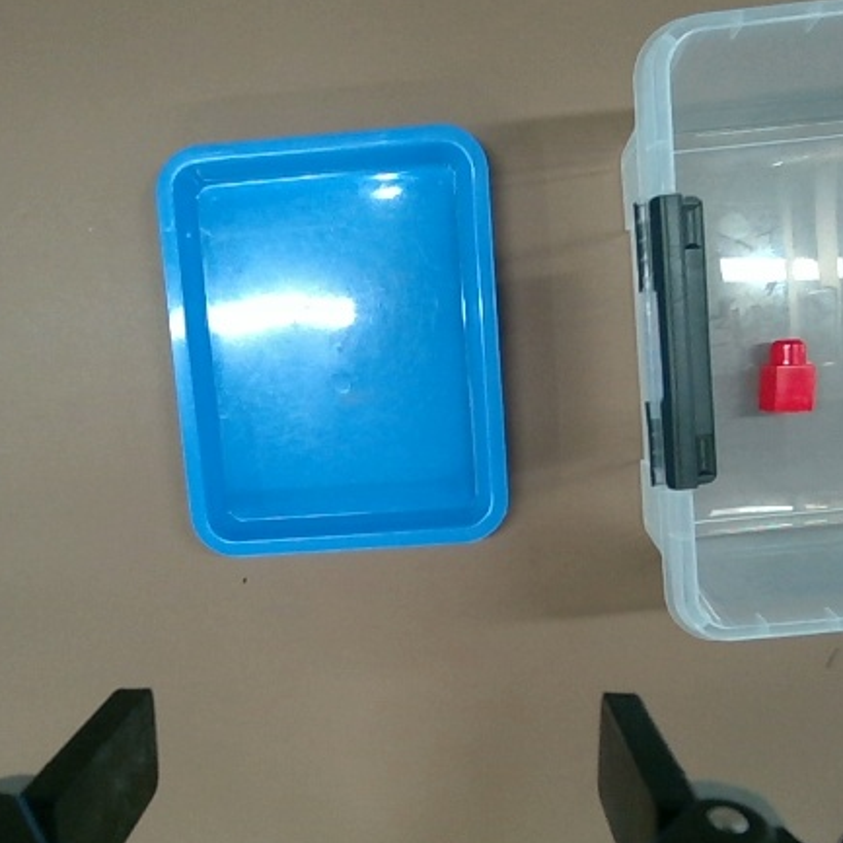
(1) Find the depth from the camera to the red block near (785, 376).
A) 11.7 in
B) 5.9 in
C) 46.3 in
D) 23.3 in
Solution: D
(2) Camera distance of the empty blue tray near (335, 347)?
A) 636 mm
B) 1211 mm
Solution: A
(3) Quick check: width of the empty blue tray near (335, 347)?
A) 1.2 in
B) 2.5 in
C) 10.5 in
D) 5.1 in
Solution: C
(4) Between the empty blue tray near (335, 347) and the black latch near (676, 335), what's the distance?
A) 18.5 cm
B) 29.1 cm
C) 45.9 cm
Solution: B
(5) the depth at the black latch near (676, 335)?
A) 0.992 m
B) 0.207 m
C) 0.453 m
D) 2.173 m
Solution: C
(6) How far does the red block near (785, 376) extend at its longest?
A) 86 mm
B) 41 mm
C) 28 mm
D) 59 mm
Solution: D
